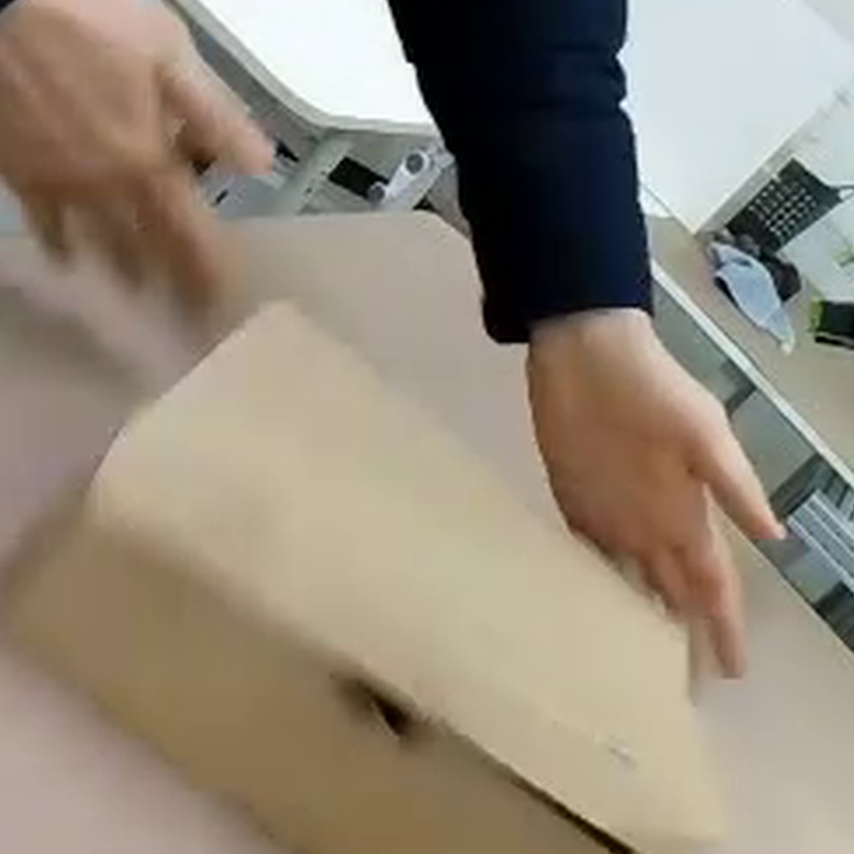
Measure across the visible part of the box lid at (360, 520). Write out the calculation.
Physical size ~ 25.3 cm
Edges: (170, 393), (702, 748)
Size in pixels = sqrt((702 - 170)**2 + (748 - 393)**2) = 640 px
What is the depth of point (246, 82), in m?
1.01
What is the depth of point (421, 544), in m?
0.48
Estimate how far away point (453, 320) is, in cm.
88.7
